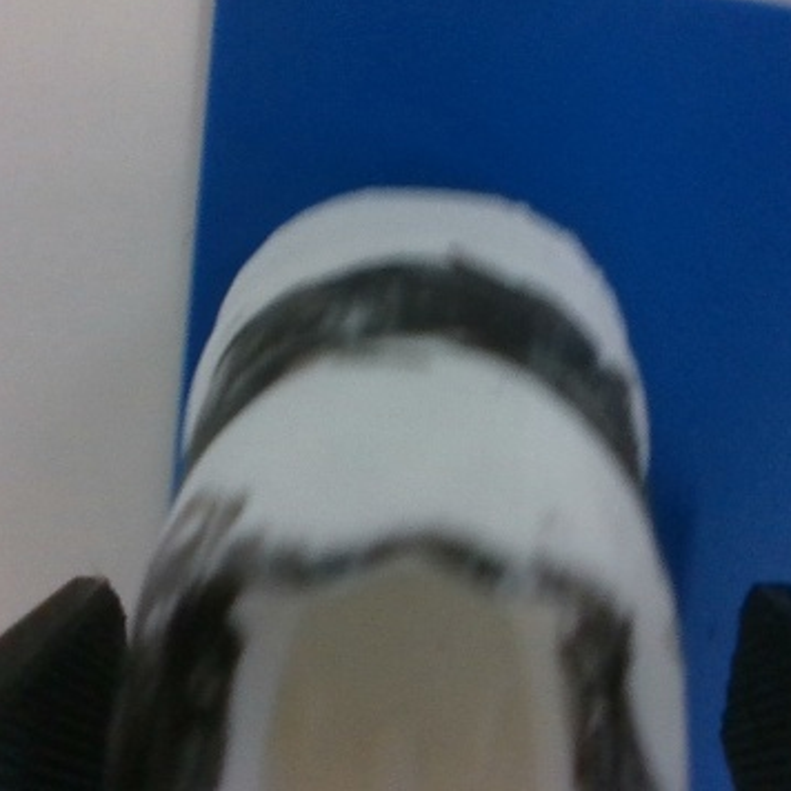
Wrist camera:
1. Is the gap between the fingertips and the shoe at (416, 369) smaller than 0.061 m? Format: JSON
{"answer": true}
